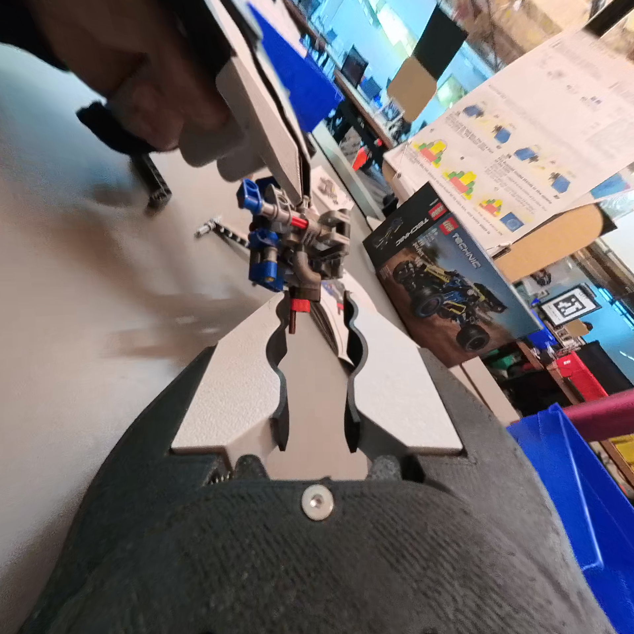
- I want to know how far the surface at x=510, y=170 is from the camera. Roughly is fine.
- Approx. 0.46 m
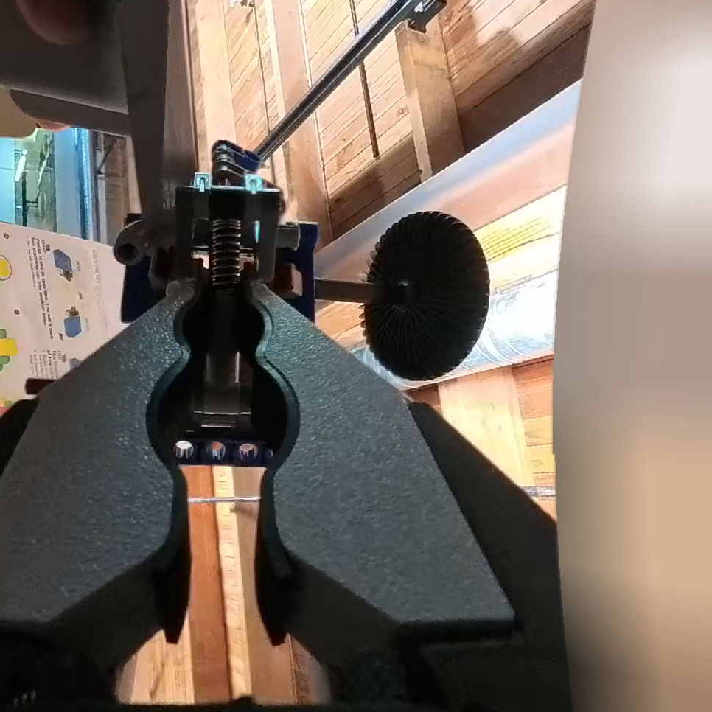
- I want to know how far the surface at x=516, y=435 is from the camera. Roughly is fine.
- Approx. 3.13 m
